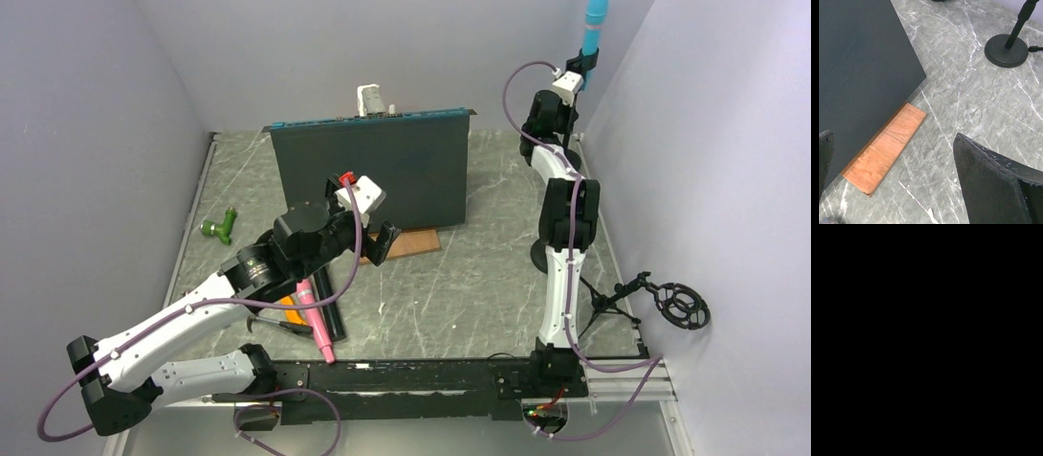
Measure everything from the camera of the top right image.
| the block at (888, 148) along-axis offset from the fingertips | 14.0 cm |
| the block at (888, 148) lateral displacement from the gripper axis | 2.4 cm left |
